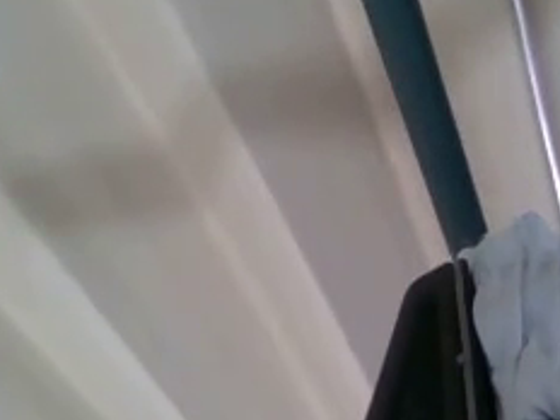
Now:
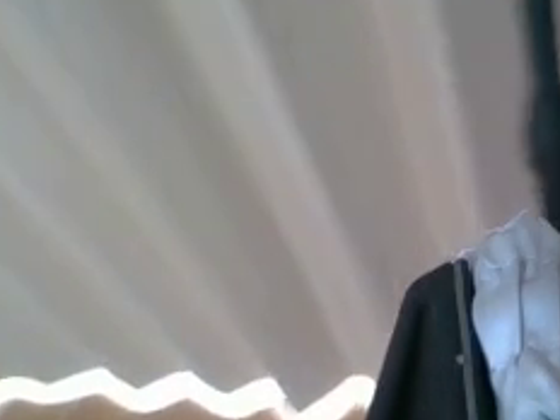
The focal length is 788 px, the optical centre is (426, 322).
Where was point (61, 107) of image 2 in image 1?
out of view
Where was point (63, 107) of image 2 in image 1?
out of view
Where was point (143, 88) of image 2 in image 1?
[5, 417]
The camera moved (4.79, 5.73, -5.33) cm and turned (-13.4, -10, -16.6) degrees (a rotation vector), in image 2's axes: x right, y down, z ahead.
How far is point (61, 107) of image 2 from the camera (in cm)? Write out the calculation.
Match in image 1: out of view, so can't triangulate
Estimated depth ≈ 75.7 cm
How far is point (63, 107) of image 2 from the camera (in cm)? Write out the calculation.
Match in image 1: out of view, so can't triangulate
Estimated depth ≈ 75.7 cm
